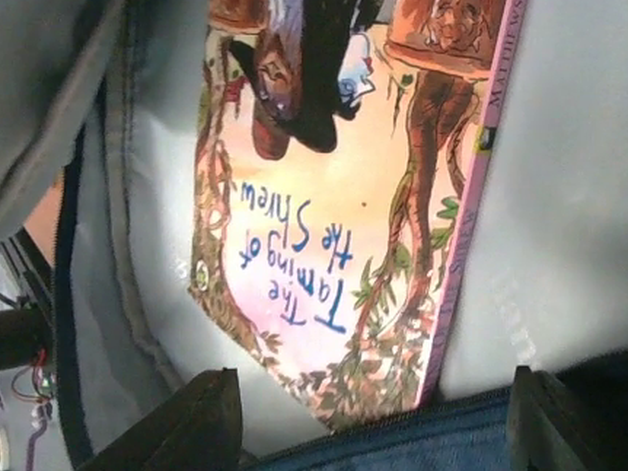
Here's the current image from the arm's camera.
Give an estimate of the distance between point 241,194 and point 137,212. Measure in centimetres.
8.6 centimeters
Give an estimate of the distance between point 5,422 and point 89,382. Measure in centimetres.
74.6 centimeters
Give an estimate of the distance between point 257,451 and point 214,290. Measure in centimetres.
6.1 centimeters
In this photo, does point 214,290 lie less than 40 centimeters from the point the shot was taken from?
yes
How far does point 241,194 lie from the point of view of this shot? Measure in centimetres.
20.5 centimeters
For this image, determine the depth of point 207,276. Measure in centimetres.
23.2 centimeters
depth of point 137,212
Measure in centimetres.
27.1 centimeters
